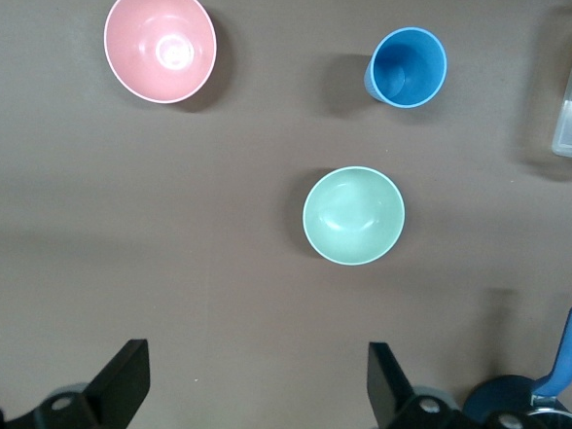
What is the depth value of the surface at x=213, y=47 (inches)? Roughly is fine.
Approximately 18 inches
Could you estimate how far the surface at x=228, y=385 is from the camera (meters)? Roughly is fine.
Approximately 0.62 meters
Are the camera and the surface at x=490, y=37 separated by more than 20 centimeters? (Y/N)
Y
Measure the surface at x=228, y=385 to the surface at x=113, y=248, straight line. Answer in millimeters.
Approximately 291 millimeters
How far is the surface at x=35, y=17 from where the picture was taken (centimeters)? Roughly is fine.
Approximately 49 centimeters
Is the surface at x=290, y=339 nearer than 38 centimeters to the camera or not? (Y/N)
N
